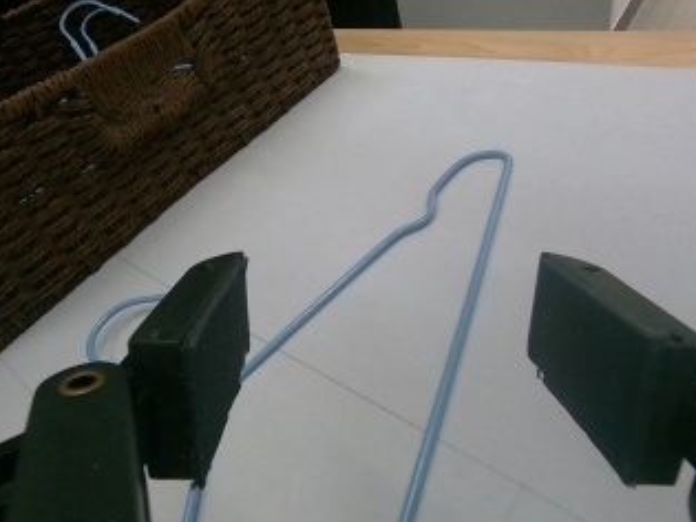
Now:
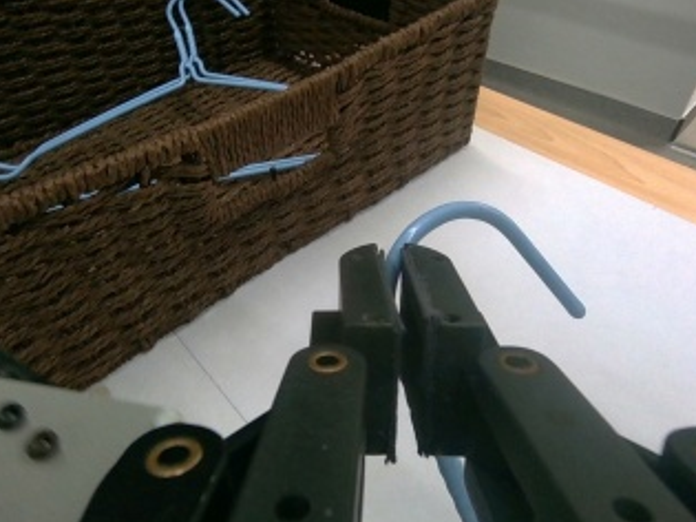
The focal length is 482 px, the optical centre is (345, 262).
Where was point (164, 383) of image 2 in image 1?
[110, 286]
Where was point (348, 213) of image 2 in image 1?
[241, 138]
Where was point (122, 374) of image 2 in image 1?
[79, 291]
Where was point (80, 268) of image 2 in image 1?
[12, 197]
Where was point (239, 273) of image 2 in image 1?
[157, 198]
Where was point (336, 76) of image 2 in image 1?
[177, 16]
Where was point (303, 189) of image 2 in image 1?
[191, 120]
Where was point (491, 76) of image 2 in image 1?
hidden
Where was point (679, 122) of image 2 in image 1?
hidden
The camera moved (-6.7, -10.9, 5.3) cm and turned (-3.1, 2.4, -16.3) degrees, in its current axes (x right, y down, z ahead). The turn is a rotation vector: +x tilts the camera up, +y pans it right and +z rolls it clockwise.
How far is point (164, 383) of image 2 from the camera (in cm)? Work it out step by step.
In image 1: (110, 286)
Lens distortion: small
Without the rotation = (110, 286) rotated by (3.1, -2.4, 16.3) degrees = (91, 189)
Shift in y = 189 - 383 = -194 px
Pixels from centre = 189 - 262 = -73 px
Depth = (focal length · move down - pixels from centre · move ahead) / shift = (482 · (-10.9) - (-73) · 5.3) / (-194) = (-5253.8 - (-386.9)) / (-194) = -4866.9 / (-194) = 25.1 cm
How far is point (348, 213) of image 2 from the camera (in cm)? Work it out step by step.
In image 1: (241, 138)
Lens distortion: small
Without the rotation = (241, 138) rotated by (3.1, -2.4, 16.3) degrees = (262, 81)
Shift in y = 81 - 213 = -132 px
Pixels from centre = 81 - 262 = -181 px
Depth = (focal length · move down - pixels from centre · move ahead) / shift = (482 · (-10.9) - (-181) · 5.3) / (-132) = (-5253.8 - (-959.3)) / (-132) = -4294.5 / (-132) = 32.5 cm
